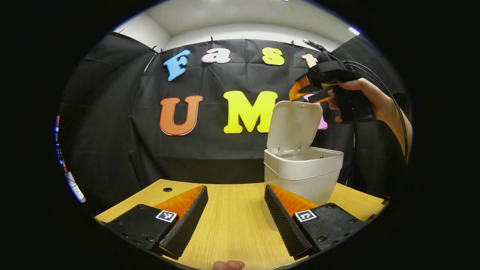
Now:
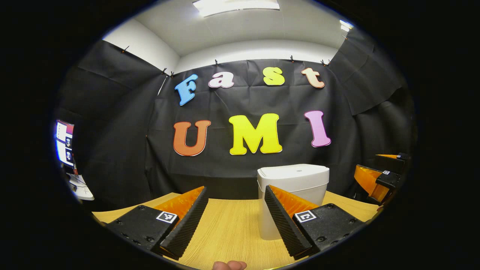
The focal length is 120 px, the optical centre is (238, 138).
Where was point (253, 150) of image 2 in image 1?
[250, 129]
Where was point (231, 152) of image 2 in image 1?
[226, 130]
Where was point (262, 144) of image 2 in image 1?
[259, 123]
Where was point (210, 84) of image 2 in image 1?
[203, 59]
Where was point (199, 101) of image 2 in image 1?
[190, 75]
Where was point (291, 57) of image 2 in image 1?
[291, 42]
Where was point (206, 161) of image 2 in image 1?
[197, 141]
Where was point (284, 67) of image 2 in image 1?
[285, 49]
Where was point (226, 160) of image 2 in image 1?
[219, 139]
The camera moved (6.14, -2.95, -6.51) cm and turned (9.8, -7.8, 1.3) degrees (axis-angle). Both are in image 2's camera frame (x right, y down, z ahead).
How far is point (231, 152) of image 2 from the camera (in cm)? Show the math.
Match in image 1: (226, 130)
Lens distortion: small
Corrected for the turn = (226, 130) rotated by (-9.8, 7.8, -1.3) degrees = (242, 151)
Shift in x = 242 - 231 = 11 px
Pixels from centre = 242 - 238 = 4 px
Depth = (focal length × move right - pixels from centre × move ahead) / shift = (120 × 6.14 - 4 × (-6.51)) / 11 = (736.8 - (-26.04)) / 11 = 762.84 / 11 = 69.3 cm
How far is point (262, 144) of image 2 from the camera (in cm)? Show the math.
Match in image 1: (259, 123)
Lens distortion: small
Corrected for the turn = (259, 123) rotated by (-9.8, 7.8, -1.3) degrees = (276, 143)
Shift in x = 276 - 262 = 14 px
Pixels from centre = 276 - 238 = 38 px
Depth = (focal length × move right - pixels from centre × move ahead) / shift = (120 × 6.14 - 38 × (-6.51)) / 14 = (736.8 - (-247.38)) / 14 = 984.18 / 14 = 70.3 cm
